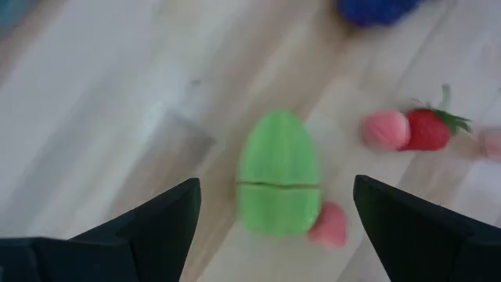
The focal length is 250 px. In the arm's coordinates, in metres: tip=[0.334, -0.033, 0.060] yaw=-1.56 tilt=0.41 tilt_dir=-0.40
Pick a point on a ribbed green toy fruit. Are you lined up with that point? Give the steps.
Ribbed green toy fruit: at (279, 175)
Spot straight below the gripper: (260, 178)
Offset right in the picture ≈ 0.010 m
Offset up in the picture ≈ 0.002 m
Picture right, in the arm's axes = (cos(yaw), sin(yaw)) = (cos(-1.56), sin(-1.56)) = (0.011, -1.000)
Picture up, in the arm's axes = (-sin(yaw), cos(yaw)) = (1.000, 0.011)
Move = offset right × picture right + offset up × picture up = 0.010 × (0.011, -1.000) + 0.002 × (1.000, 0.011) = (0.002, -0.010) m
New position = tip + move = (0.334, -0.033) + (0.002, -0.010) = (0.336, -0.043) m
Length of the move = √(0.002² + (-0.010)²) = 0.010 m
Lined up (within 0.02 m)? 0.010 < 0.02, so yes
